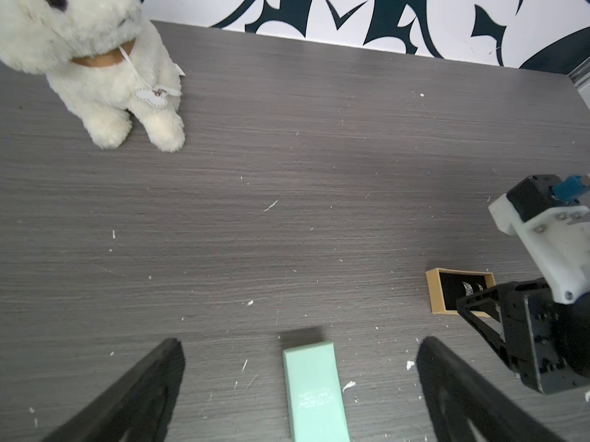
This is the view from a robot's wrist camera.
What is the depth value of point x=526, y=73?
The camera is 552 mm from point x=526, y=73.
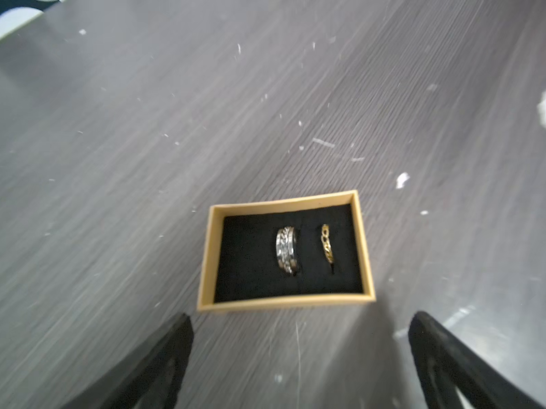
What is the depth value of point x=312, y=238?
The camera is 132 mm from point x=312, y=238.
